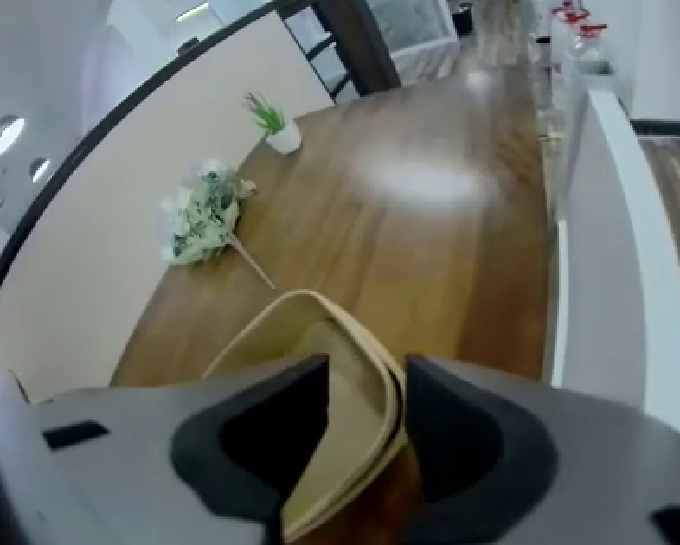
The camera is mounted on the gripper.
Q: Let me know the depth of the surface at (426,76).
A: Its depth is about 181.6cm.
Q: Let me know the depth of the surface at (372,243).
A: Its depth is about 25.4cm.
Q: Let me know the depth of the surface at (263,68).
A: Its depth is about 55.2cm.
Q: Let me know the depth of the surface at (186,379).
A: Its depth is about 30.5cm.
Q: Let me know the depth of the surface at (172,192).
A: Its depth is about 47.0cm.
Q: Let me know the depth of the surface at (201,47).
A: Its depth is about 43.5cm.
